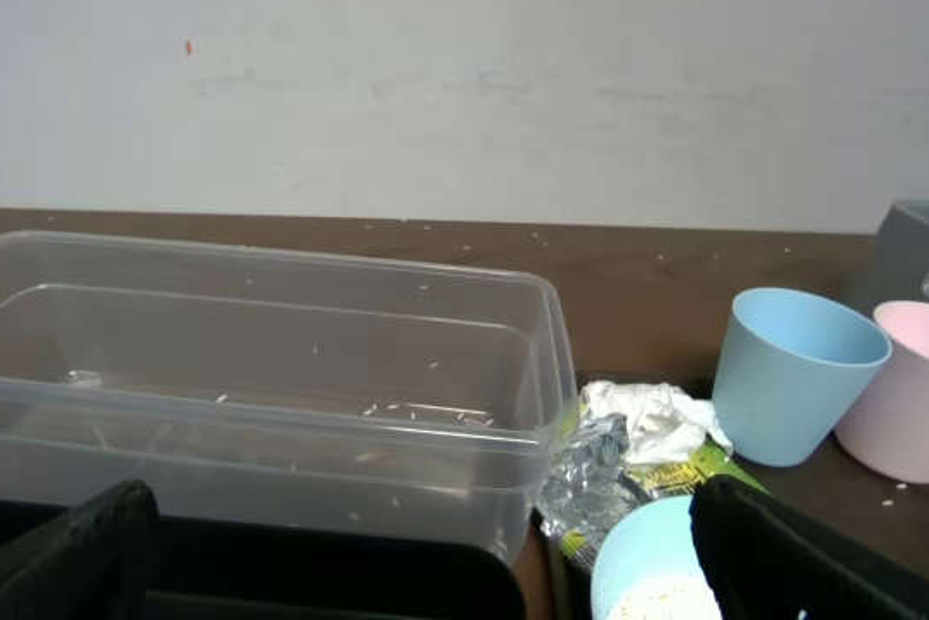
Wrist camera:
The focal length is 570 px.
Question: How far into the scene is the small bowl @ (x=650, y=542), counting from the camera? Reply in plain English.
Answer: Measured from the camera, the small bowl is 9 inches away.

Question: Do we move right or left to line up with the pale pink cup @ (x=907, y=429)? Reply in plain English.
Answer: With respect to the fingers, the pale pink cup @ (x=907, y=429) is located on the right.

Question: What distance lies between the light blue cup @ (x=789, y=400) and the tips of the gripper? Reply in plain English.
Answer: The light blue cup @ (x=789, y=400) is located 11 inches from the end effector's fingertips.

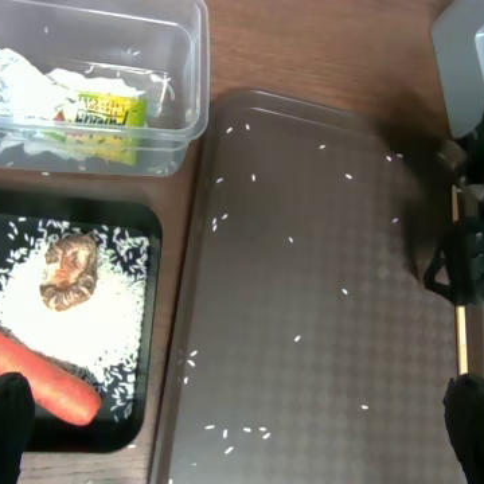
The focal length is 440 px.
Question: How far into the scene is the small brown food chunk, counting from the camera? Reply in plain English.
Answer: Measured from the camera, the small brown food chunk is 13 inches away.

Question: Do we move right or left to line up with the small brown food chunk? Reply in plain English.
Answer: With respect to the fingers, the small brown food chunk is located on the left.

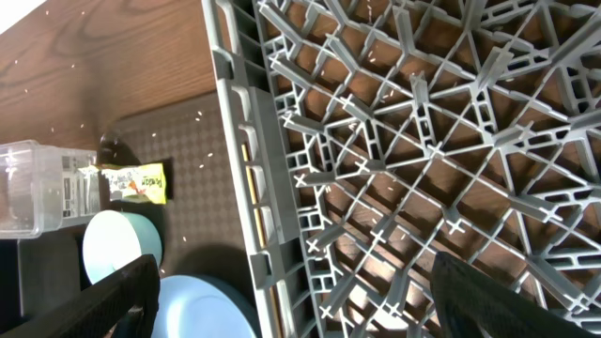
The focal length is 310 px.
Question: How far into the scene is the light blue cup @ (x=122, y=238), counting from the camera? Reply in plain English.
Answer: Measured from the camera, the light blue cup @ (x=122, y=238) is 17 inches away.

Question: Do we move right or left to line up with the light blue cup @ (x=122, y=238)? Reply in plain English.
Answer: With respect to the fingers, the light blue cup @ (x=122, y=238) is located on the left.

